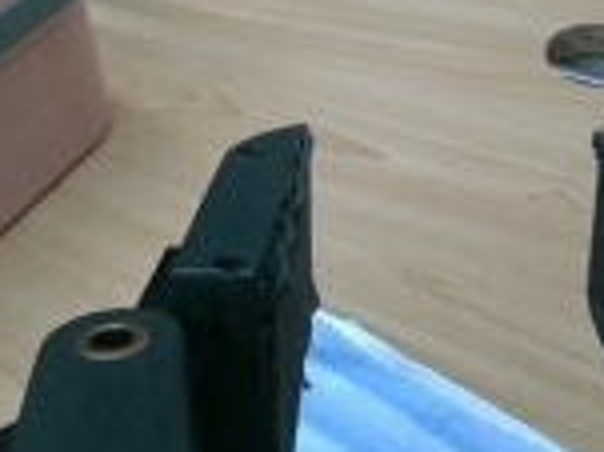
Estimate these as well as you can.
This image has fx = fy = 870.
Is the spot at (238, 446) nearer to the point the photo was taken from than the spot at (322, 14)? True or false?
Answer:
true
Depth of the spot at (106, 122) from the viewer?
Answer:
Looks like 15.1 in.
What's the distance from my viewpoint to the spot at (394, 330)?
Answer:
Roughly 11.8 in from the viewpoint.
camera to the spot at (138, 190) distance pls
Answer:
About 14.4 in.
